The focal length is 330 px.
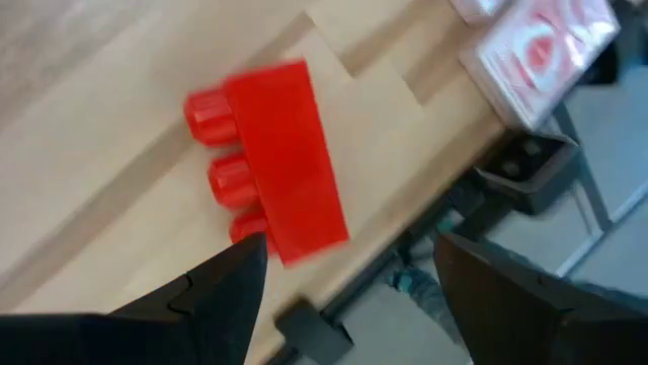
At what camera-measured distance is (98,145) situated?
0.156 m

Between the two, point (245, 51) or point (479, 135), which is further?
point (479, 135)

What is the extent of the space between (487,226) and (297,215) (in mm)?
118

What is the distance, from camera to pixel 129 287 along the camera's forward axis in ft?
0.582

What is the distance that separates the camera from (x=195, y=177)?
0.573 feet

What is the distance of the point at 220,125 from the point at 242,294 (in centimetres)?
8.8

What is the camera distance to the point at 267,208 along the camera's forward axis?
0.158m

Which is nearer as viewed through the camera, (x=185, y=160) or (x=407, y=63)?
(x=185, y=160)

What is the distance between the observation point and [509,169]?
0.656 feet

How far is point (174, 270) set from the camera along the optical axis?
0.183m

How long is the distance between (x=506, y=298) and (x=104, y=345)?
7.3cm

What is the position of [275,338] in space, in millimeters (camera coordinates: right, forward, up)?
(-33, 214, -100)

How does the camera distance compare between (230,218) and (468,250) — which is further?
(230,218)

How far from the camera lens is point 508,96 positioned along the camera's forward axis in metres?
0.202

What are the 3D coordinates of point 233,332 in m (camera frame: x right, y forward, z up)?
(-0.021, 0.074, -0.033)

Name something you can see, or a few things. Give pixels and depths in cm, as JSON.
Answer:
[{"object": "red brick", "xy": [268, 167], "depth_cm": 15.3}]

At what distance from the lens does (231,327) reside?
2.90 inches

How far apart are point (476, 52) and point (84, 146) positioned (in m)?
0.218
